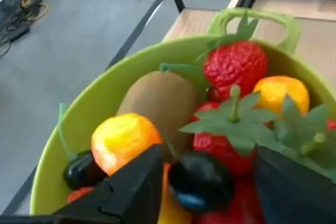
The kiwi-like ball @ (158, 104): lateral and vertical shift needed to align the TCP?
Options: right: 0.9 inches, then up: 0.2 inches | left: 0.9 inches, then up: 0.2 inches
left: 0.9 inches, then up: 0.2 inches
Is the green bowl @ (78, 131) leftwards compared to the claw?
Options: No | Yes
Yes
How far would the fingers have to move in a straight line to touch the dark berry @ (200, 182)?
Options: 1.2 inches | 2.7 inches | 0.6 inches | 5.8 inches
0.6 inches
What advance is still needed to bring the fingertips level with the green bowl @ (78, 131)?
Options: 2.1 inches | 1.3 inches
2.1 inches
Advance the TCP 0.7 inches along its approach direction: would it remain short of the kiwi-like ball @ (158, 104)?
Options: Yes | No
Yes
